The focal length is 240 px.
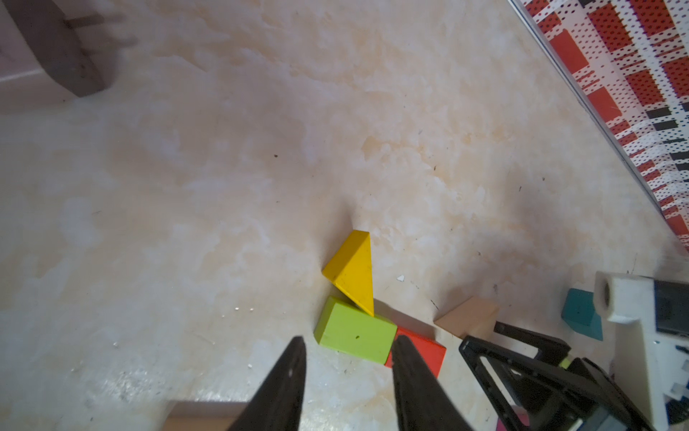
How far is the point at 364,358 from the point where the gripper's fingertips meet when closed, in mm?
105

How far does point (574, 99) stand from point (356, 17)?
329 millimetres

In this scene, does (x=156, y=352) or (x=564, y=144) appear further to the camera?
(x=564, y=144)

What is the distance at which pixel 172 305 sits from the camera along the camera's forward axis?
0.485ft

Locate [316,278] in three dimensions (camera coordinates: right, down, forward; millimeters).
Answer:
(-24, 47, 184)

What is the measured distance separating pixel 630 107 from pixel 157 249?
0.63m

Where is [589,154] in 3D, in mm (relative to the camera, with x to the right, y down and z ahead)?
(344, -78, 346)

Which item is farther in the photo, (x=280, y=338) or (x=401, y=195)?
(x=401, y=195)

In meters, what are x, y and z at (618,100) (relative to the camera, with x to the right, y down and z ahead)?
(0.420, -0.163, 0.376)

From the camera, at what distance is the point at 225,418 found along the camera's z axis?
0.16 m

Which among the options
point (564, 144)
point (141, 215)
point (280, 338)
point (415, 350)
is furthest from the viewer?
point (564, 144)

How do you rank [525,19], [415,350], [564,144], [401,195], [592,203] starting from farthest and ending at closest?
[592,203], [564,144], [525,19], [401,195], [415,350]

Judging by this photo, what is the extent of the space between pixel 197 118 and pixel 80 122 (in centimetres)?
5.6

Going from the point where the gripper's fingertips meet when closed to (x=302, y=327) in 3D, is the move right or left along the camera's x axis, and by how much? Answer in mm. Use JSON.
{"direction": "left", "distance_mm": 34}

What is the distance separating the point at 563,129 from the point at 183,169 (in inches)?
16.81

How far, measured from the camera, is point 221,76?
0.16 meters

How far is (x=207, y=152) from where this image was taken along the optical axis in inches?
6.12

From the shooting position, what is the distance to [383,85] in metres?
0.21

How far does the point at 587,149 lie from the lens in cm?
34.4

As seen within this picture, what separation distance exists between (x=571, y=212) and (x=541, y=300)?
122mm

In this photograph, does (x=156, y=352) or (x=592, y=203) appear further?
(x=592, y=203)

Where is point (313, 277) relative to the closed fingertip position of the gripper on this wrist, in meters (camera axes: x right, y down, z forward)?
(-0.027, -0.005, 0.088)

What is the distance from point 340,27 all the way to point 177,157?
5.92 inches

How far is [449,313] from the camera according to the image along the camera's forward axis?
0.24 metres

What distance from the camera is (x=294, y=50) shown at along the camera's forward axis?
0.583 ft

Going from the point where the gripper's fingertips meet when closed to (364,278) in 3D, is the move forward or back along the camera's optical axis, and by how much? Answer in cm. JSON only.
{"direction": "forward", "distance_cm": 7.3}

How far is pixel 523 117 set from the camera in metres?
0.28
